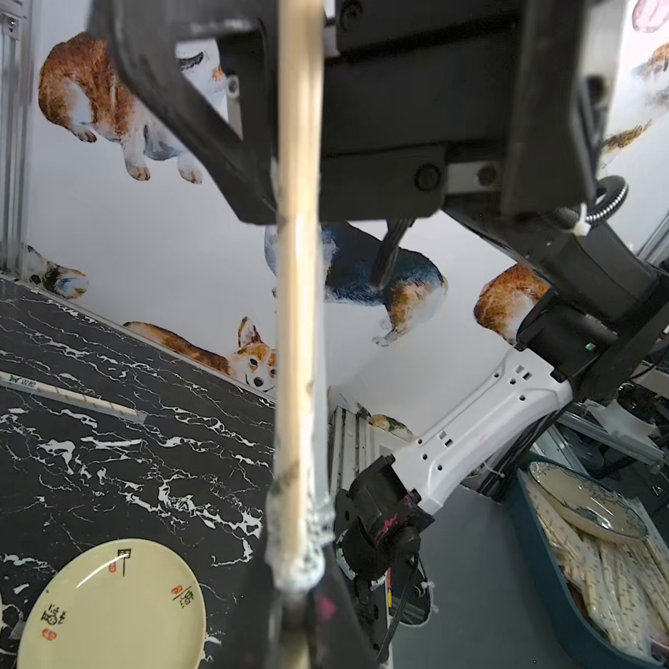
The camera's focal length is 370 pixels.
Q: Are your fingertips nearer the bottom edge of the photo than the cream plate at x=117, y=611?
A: no
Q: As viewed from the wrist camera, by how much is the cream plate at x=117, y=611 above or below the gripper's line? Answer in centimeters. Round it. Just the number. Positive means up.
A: -29
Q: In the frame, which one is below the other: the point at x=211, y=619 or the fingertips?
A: the point at x=211, y=619
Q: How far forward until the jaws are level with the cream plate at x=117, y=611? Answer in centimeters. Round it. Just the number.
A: 14
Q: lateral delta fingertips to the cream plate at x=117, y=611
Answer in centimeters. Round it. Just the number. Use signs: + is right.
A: -16
